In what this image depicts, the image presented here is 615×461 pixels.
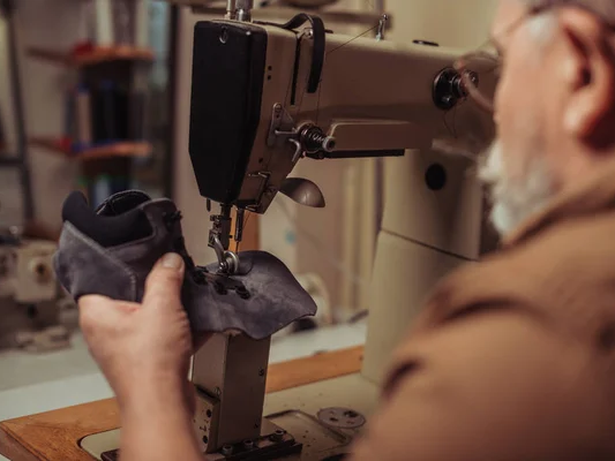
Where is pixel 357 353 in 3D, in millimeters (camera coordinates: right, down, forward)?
(99, 246, 1597)

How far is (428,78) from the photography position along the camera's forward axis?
48.7 inches

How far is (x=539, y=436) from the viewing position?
0.46 metres

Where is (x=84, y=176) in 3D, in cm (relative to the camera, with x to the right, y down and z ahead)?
(-93, -23, 337)

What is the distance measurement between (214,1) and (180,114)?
1.08m

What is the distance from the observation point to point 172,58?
2748 millimetres

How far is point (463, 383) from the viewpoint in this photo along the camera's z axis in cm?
48

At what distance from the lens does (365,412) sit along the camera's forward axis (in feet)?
4.32

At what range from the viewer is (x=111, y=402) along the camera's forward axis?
1.28 meters

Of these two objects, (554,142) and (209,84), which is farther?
(209,84)

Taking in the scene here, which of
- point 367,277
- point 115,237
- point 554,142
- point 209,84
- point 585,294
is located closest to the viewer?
point 585,294

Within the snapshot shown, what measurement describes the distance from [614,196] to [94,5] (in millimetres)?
3121

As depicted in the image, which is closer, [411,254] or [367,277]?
[411,254]

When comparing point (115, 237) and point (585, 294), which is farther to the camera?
point (115, 237)

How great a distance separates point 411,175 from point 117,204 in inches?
23.5

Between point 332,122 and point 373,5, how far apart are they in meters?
0.70

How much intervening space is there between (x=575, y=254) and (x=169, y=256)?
1.72 feet

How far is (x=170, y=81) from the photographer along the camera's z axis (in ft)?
9.21

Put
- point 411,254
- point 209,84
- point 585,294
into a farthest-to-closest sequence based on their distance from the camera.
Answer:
point 411,254 → point 209,84 → point 585,294

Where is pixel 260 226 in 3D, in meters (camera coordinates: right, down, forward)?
(-0.11, -0.01, 1.91)

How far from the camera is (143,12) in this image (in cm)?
321

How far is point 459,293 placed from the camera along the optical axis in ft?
1.70

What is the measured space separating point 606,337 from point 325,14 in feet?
3.90
